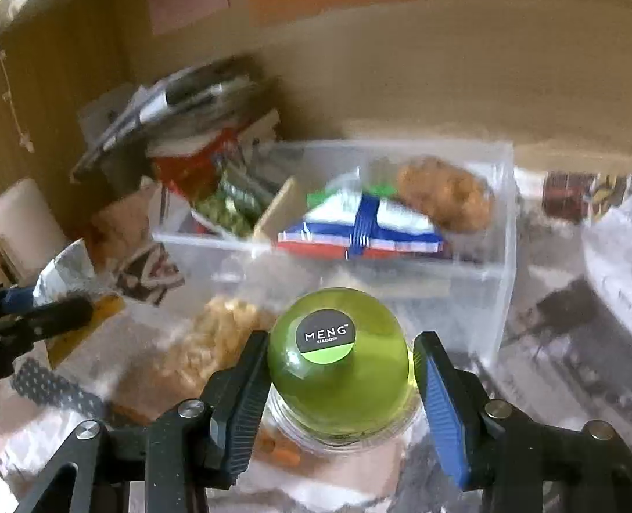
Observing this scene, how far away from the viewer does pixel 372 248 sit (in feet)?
0.576

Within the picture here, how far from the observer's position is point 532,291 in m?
0.225

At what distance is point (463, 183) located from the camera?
0.209 m

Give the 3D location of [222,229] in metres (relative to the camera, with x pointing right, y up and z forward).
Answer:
(-0.070, 0.020, 0.262)

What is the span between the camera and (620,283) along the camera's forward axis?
0.658ft

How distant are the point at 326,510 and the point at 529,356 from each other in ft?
0.484

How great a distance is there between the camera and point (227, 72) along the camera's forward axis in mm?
399

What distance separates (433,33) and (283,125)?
0.730 feet

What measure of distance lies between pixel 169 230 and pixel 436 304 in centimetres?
21.0

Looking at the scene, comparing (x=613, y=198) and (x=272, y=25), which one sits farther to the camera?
(x=272, y=25)

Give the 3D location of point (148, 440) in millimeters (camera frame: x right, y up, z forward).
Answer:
(-37, -39, 64)

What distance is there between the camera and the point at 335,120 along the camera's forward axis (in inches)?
16.17

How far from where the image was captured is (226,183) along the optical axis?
279mm

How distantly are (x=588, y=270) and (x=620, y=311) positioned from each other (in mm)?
47

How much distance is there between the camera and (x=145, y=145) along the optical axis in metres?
0.448

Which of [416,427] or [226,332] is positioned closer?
[416,427]

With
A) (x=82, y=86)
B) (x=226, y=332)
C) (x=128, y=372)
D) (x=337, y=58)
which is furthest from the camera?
(x=82, y=86)

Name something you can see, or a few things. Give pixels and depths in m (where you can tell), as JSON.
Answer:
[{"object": "green jelly cup", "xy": [340, 362], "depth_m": 0.089}, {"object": "clear plastic bin", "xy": [480, 270]}]
